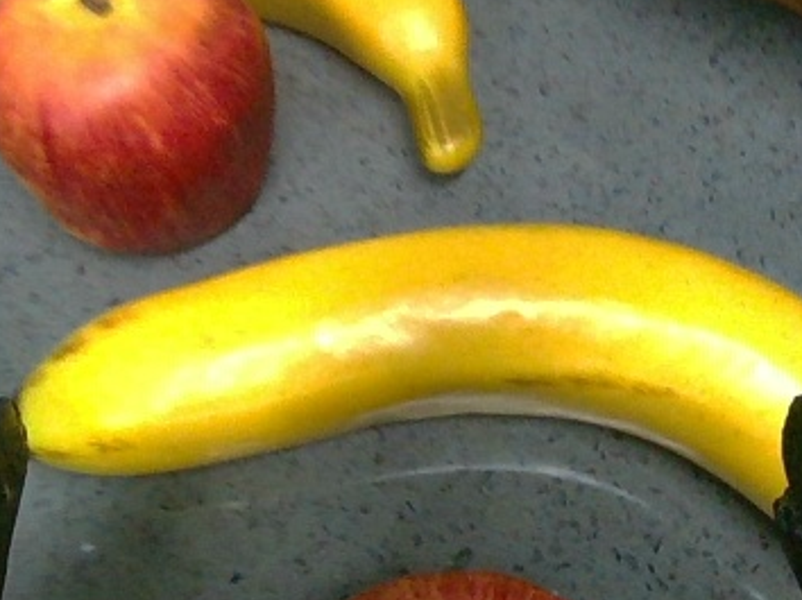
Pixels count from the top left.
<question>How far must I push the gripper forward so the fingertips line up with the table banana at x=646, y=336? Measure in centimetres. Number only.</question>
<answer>6.4</answer>
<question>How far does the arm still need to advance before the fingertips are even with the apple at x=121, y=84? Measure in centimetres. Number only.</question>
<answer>9.8</answer>
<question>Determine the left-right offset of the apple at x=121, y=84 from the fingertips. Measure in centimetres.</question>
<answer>left by 4.6</answer>
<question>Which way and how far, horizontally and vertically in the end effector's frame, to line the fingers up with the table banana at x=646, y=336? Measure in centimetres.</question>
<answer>right by 5.8 / down by 3.8</answer>
